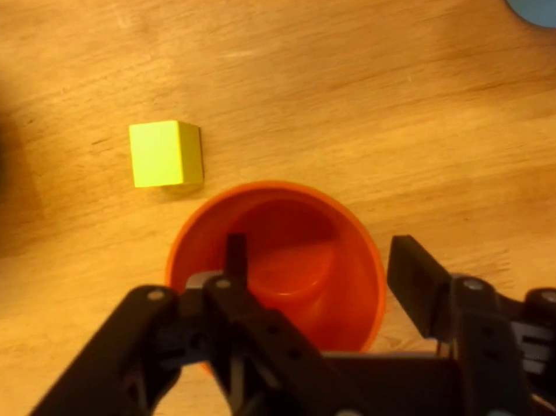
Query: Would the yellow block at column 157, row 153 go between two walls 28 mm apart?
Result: no
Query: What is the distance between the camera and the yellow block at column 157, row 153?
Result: Maybe 23.1 cm.
